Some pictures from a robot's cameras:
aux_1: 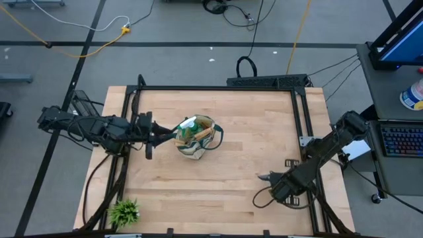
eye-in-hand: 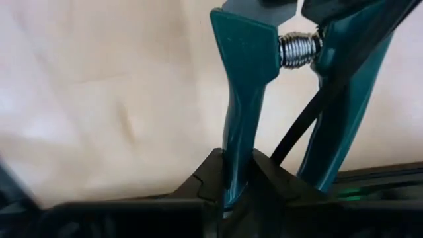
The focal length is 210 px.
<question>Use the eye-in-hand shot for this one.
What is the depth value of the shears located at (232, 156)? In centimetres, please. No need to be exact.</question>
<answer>9 cm.</answer>
